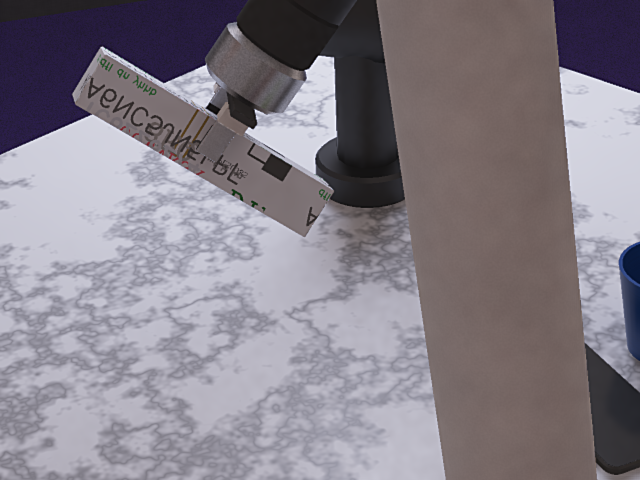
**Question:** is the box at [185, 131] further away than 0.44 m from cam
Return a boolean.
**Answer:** true

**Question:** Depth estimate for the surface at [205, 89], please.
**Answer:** 1.694 m

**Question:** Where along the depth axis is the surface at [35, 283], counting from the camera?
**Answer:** 1.349 m

